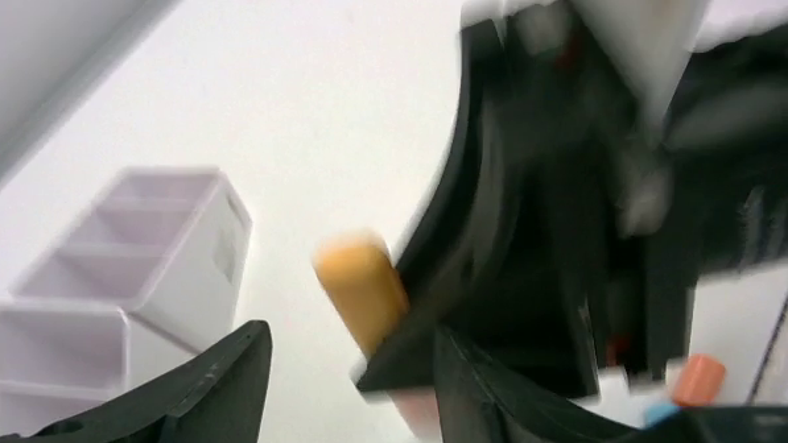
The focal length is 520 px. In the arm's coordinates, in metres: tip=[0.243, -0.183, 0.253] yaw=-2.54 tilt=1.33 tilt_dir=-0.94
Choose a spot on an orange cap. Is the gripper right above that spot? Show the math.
Orange cap: pixel (704, 373)
Spot straight below the gripper: (363, 358)
Offset right in the image ~ 0.208 m
Offset up in the image ~ 0.040 m (as if seen from straight overhead; perspective puts the point's pixel below the landing spot)
Image right, in the arm's axes = (cos(yaw), sin(yaw)) = (cos(-2.54), sin(-2.54)) = (-0.824, -0.566)
Image up, in the arm's axes = (-sin(yaw), cos(yaw)) = (0.566, -0.824)
Move = offset right * image right + offset up * image up = 0.208 * (-0.824, -0.566) + 0.040 * (0.566, -0.824) = (-0.149, -0.151) m
New position = tip + move = (0.243, -0.183) + (-0.149, -0.151) = (0.094, -0.334) m
Distance to move = sqrt((-0.149)**2 + (-0.151)**2) = 0.212 m
Lined up (within 0.02 m)? 0.212 >= 0.02, so no
